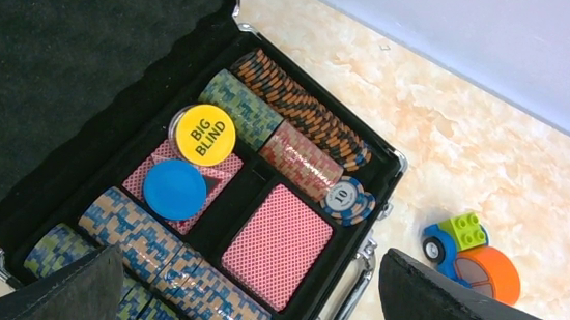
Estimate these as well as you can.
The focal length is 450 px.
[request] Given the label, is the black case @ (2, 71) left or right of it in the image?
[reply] Left
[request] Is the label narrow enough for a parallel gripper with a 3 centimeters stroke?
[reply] No
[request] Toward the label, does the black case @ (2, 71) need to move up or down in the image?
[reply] Down
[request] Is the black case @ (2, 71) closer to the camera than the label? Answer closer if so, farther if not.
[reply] Closer
